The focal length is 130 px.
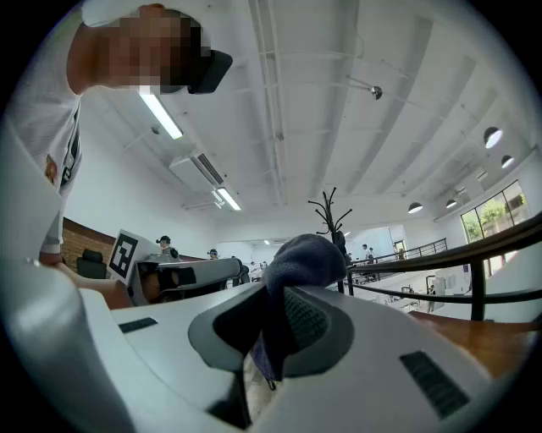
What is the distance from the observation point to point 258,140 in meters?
2.654

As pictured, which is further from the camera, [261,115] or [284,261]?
[261,115]

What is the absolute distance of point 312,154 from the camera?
10.522 ft

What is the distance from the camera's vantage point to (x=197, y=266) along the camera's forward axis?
141 mm

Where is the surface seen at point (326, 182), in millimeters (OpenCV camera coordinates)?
(1912, -1315, 4199)

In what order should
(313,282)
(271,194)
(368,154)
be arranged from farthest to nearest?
(271,194) → (368,154) → (313,282)

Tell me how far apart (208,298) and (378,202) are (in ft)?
21.018

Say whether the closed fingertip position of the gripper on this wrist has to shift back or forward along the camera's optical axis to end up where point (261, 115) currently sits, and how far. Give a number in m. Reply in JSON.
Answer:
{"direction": "forward", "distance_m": 1.908}

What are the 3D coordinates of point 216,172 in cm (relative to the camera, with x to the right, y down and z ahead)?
(-131.2, -109.9, 276.6)

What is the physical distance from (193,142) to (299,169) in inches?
114.51

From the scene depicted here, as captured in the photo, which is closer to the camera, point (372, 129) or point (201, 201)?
point (372, 129)

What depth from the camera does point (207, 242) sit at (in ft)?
15.900

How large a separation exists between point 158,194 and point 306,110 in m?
4.320

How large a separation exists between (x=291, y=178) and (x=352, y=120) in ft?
7.885

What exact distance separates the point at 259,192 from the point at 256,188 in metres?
0.270

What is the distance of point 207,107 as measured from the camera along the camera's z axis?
1.831 meters

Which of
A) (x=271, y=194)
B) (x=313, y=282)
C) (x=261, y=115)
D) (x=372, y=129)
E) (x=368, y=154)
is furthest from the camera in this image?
(x=271, y=194)

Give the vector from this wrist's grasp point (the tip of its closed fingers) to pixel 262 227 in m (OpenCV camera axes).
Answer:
(-0.366, 0.292, 5.050)

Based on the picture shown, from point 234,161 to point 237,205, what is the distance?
139.6 cm

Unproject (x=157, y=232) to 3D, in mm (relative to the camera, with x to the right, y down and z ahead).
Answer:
(-3150, 372, 2823)

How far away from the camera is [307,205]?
5110mm

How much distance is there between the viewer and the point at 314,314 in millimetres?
64

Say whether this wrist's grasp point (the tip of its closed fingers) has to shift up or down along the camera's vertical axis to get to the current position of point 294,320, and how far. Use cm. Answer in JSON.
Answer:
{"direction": "down", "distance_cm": 2.5}

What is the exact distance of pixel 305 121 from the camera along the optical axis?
2.348 m

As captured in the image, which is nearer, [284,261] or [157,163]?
[284,261]

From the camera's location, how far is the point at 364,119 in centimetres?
212.3

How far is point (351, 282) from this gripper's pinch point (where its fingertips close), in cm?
189.7
